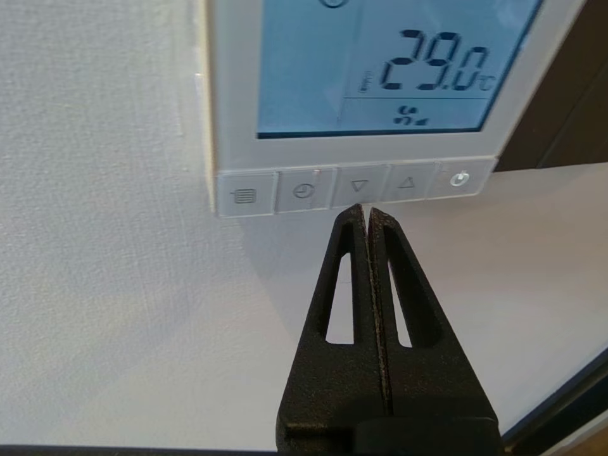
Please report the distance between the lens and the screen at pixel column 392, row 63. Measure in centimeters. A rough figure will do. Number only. 9
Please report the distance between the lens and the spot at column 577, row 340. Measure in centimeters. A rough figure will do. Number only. 35
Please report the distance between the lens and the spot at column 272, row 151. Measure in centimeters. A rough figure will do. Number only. 10
